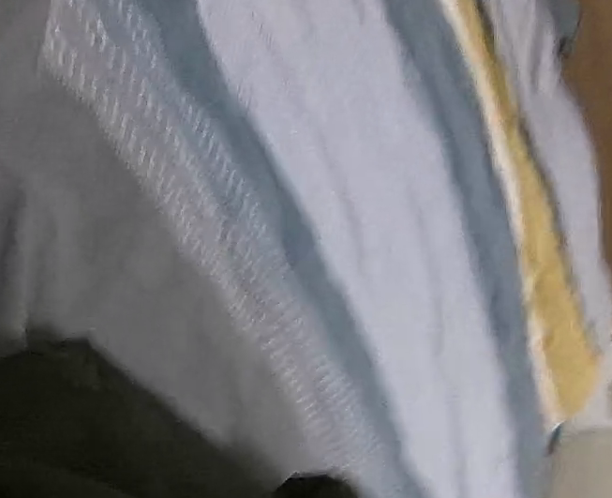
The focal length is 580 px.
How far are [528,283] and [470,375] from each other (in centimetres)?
49.9

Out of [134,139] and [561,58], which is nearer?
[134,139]

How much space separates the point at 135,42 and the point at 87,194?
0.09m

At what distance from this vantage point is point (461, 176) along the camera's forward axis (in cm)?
72.4

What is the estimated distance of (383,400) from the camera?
444 millimetres

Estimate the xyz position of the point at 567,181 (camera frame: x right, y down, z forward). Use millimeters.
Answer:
(567, -171, 1162)

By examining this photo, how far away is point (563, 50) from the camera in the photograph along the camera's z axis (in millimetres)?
1228

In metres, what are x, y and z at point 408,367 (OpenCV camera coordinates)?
(0.092, 0.102, 0.497)

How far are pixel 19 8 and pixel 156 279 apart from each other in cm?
13.6

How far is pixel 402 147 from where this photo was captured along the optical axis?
0.55 metres

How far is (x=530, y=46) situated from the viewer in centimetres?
107.3

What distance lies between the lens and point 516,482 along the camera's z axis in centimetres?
89.2

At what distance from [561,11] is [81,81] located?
1246 millimetres

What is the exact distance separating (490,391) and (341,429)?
43.4 centimetres

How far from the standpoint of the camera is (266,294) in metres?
0.32

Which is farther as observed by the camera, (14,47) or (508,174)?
(508,174)

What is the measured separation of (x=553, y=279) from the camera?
3.847ft

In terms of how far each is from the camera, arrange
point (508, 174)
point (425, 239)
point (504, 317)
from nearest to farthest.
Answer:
1. point (425, 239)
2. point (504, 317)
3. point (508, 174)

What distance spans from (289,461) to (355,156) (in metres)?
0.24

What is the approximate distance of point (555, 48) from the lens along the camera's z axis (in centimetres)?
115.7

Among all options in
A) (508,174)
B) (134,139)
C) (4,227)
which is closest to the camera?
(4,227)

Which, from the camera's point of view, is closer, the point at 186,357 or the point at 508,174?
the point at 186,357

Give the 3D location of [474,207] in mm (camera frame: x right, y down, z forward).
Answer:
(228, -63, 761)
